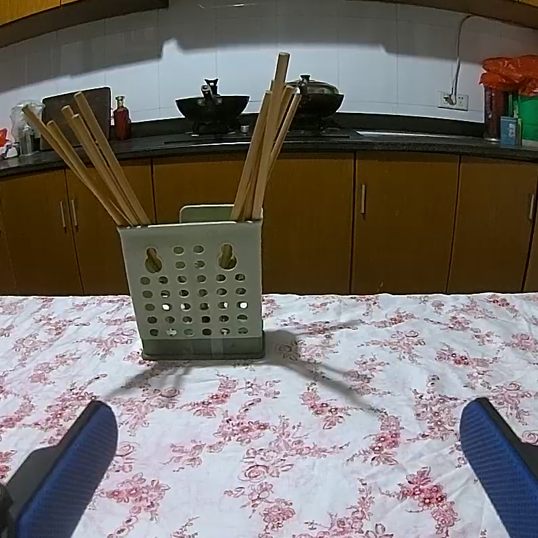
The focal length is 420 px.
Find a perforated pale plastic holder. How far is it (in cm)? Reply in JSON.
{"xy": [196, 271], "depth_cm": 37.8}
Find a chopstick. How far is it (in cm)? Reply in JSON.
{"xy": [56, 139], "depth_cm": 28.6}
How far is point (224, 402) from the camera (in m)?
0.355
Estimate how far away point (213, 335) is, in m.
0.410
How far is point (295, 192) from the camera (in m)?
1.520
